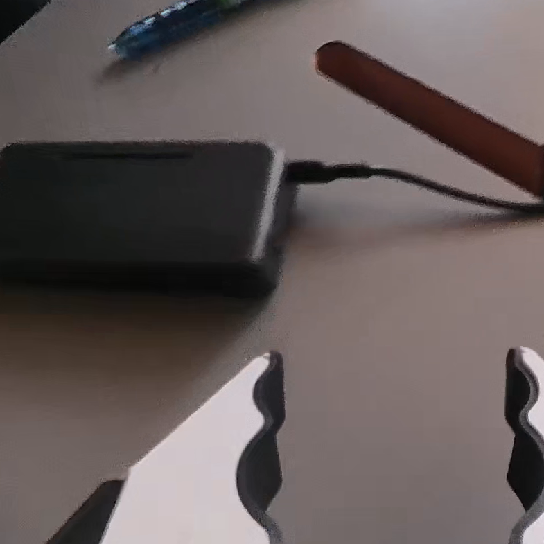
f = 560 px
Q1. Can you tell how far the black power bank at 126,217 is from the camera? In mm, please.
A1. Approximately 241 mm.

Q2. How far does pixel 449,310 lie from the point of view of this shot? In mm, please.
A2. Approximately 199 mm.

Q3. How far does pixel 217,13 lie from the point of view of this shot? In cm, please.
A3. Approximately 32.2 cm.

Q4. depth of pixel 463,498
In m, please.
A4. Approximately 0.161 m.

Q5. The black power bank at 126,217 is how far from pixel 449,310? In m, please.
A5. Approximately 0.128 m.

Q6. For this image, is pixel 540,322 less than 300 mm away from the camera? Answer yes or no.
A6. Yes.

